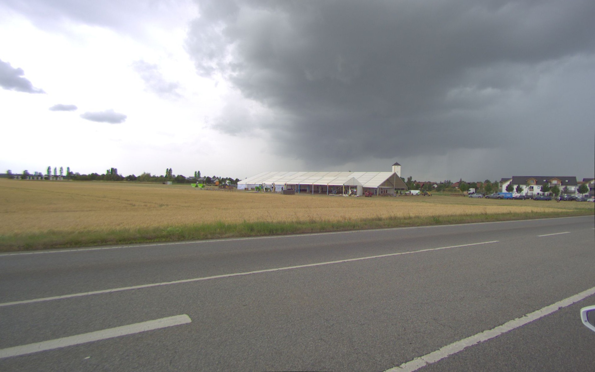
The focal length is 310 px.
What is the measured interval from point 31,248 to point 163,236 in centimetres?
292

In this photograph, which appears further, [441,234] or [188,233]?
[441,234]

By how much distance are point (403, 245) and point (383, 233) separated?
254cm

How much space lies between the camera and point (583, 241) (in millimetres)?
9637

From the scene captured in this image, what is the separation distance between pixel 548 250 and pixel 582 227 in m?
8.58

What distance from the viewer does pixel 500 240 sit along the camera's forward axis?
31.3 ft

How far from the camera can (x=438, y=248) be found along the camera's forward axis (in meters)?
7.96

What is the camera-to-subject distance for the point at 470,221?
15.6 meters

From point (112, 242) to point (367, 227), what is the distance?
8796mm

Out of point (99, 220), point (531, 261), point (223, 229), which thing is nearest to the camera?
point (531, 261)

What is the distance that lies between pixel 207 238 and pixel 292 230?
311 cm

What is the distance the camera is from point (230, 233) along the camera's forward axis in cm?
994

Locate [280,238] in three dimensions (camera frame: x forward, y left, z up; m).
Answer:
(9.23, 0.58, -1.47)

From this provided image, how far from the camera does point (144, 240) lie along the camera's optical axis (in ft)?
27.5

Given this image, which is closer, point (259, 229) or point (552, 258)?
point (552, 258)

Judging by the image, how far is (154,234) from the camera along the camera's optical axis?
8.95m

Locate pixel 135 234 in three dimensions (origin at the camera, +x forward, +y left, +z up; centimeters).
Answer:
(875, 472, -128)

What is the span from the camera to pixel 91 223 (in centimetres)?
1175

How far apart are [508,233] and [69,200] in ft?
102

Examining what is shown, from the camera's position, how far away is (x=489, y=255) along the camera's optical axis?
7133 millimetres

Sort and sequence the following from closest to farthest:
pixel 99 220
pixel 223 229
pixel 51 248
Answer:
1. pixel 51 248
2. pixel 223 229
3. pixel 99 220

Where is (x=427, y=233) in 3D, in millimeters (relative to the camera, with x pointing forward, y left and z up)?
(10599, -4449, -1523)

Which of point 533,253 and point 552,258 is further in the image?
point 533,253
